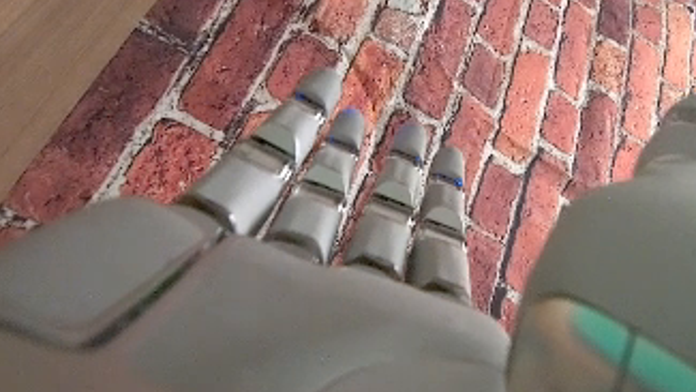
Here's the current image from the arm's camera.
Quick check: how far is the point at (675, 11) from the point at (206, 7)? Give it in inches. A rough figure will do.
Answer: 32
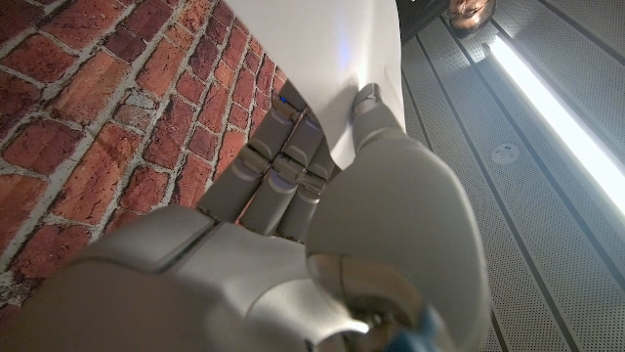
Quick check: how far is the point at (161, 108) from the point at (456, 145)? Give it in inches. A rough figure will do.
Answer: 56
